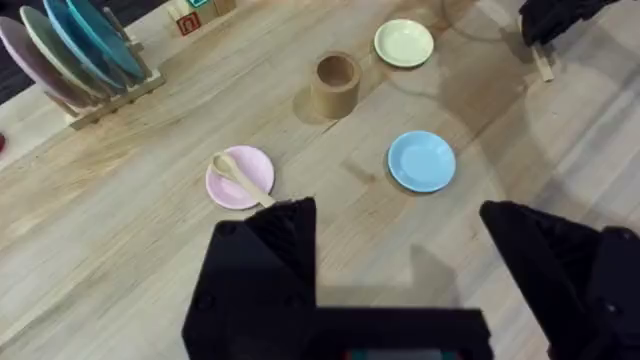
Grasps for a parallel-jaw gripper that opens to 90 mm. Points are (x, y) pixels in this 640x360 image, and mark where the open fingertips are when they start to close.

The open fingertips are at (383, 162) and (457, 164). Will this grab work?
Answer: Yes

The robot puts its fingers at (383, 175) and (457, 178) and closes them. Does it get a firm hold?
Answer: Yes

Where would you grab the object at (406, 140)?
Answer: [[387, 144], [453, 183]]

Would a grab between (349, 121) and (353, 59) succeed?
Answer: Yes

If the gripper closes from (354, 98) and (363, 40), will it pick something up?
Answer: No

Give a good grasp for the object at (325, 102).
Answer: [[302, 85], [367, 89]]

